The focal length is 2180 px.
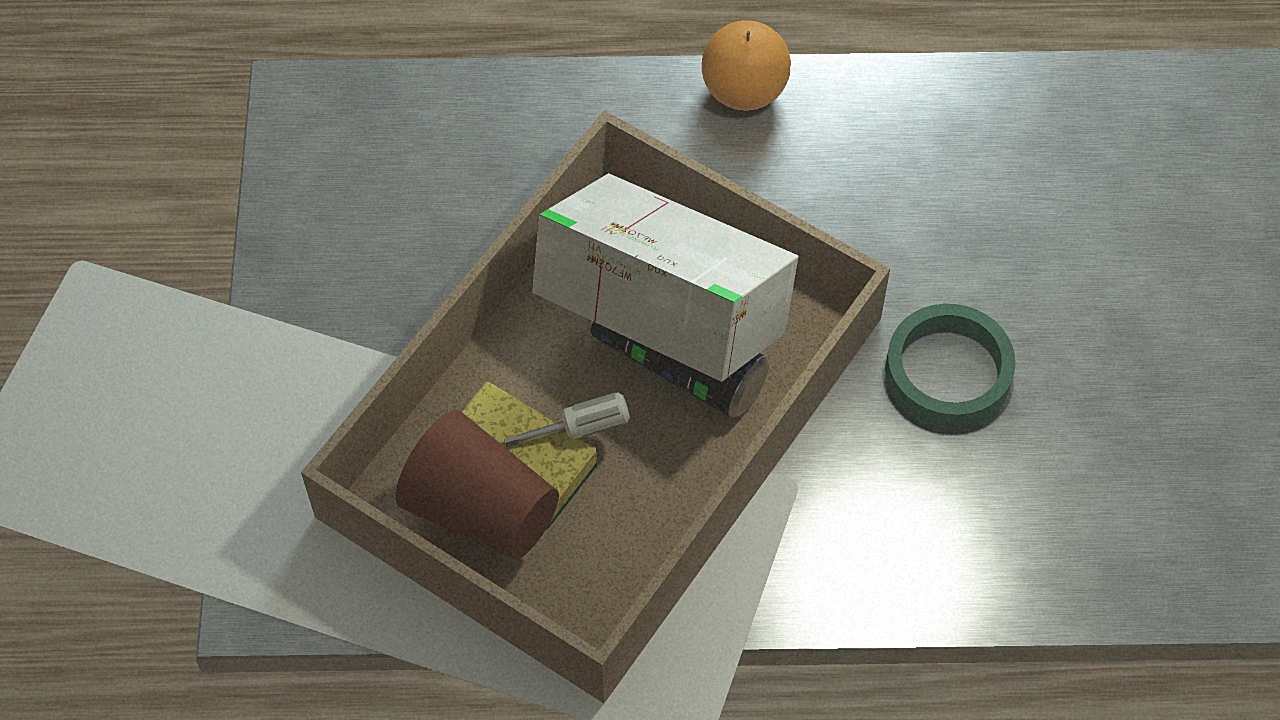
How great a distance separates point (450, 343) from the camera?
5.416ft

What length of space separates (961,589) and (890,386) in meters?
0.17

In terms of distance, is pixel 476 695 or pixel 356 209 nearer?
pixel 356 209

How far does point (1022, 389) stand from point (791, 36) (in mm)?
1311

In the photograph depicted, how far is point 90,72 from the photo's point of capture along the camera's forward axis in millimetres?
2868

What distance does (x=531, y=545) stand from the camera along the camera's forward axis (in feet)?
5.11

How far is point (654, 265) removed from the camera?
1543mm

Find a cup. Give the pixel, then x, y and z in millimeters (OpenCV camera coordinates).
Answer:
[475, 487], at (-115, 89, 1519)

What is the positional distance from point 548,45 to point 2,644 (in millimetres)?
1039

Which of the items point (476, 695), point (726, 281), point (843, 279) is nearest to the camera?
point (726, 281)

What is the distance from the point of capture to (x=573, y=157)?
1.68 m

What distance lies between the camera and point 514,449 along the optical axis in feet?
5.27

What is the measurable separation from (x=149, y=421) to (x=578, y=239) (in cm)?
36.3

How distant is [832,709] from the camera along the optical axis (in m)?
2.44

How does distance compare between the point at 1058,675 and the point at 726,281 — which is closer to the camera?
the point at 726,281

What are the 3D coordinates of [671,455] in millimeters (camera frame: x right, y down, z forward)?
(24, 72, 1635)

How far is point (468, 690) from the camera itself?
2447mm

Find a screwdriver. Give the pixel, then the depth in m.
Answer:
[582,419], 1.589 m

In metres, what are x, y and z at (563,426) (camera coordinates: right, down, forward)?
(-0.056, 0.049, 1.600)
